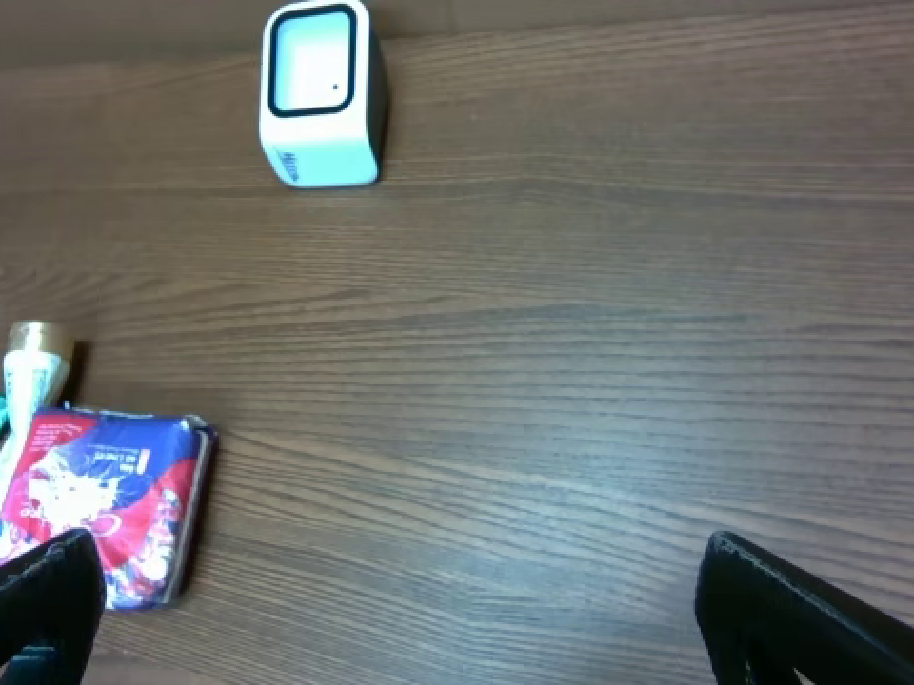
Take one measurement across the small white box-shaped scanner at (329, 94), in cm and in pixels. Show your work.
True span ≈ 9.7 cm
Opposite edges: (261, 94), (385, 94)
Span in pixels = 385 - 261 = 124 px
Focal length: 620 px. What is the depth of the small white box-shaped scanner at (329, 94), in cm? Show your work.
Depth = focal length × true span / span in pixels = 620 × 9.7 / 124 = 48.5 cm
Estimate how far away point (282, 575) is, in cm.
41.0
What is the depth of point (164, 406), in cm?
48.4
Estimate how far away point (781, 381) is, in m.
0.371
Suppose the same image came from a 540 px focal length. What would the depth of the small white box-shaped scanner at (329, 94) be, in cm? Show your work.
Depth = focal length × true span / span in pixels = 540 × 9.7 / 124 = 42.2 cm
